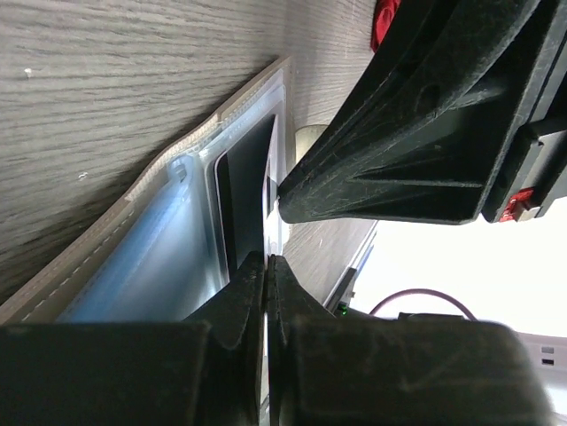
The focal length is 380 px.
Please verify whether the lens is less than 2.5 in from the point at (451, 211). no
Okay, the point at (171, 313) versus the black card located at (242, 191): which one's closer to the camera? The point at (171, 313) is nearer.
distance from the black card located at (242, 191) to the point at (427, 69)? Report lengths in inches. Best guess: 2.8 in.
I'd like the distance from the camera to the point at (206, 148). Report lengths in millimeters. Approximately 116 mm.
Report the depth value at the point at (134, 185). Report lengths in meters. Maybe 0.094 m.
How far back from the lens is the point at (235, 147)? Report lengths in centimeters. That's 13.0 cm.
